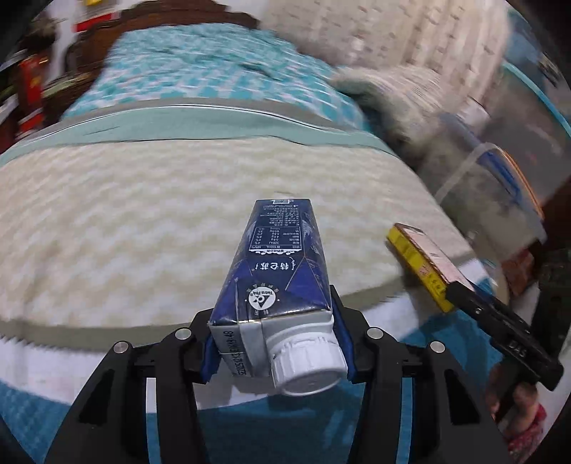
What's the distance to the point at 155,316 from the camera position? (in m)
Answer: 0.131 m
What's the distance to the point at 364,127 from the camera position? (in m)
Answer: 0.575 m
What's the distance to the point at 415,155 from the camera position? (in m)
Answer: 0.531 m
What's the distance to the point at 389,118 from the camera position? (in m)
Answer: 0.522 m
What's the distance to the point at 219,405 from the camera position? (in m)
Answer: 0.108 m
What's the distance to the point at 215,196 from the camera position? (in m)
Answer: 0.220 m
